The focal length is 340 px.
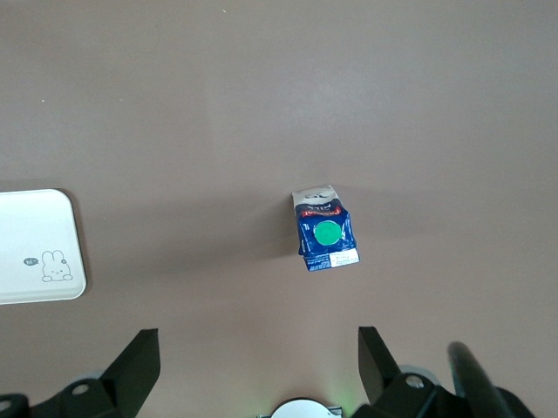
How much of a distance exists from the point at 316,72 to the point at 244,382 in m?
0.634

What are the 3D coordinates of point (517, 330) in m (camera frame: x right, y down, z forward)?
(0.493, 0.251, 0.697)

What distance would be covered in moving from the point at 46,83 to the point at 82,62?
0.245 feet

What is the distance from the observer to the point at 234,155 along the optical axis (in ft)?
2.024

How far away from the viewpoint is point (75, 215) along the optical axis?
0.632 meters

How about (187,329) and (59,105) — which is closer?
(59,105)

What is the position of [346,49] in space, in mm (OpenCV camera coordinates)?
(114, -281, 585)

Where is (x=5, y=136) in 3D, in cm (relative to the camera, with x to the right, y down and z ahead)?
(-49.6, -13.4, 60.2)

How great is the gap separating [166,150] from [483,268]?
0.656m

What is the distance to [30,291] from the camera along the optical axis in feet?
2.142

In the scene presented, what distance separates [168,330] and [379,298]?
43.1 centimetres

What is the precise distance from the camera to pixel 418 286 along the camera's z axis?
2.209 feet

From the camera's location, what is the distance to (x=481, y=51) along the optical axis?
589 mm

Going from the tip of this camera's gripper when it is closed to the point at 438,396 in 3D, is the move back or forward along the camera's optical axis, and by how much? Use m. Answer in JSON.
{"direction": "back", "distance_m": 0.064}

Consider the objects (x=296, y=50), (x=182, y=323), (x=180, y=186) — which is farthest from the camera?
(x=182, y=323)

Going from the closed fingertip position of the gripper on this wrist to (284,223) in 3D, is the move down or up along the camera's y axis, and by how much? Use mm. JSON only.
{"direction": "up", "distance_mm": 35}

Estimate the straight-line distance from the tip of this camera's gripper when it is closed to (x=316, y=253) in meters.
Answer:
0.316

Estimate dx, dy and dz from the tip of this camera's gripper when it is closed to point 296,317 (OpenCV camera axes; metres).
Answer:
(0.042, 0.157, 0.518)

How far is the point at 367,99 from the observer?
602mm

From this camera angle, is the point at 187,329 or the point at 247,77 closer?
the point at 247,77

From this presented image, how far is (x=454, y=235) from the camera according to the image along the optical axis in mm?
654

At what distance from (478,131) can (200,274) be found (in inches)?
23.18

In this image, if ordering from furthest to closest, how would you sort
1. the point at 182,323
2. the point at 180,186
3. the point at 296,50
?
the point at 182,323 → the point at 180,186 → the point at 296,50

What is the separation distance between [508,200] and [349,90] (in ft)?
1.228

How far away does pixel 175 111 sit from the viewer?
0.600 metres

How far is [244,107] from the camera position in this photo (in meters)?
0.601

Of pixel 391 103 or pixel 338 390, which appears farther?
pixel 338 390
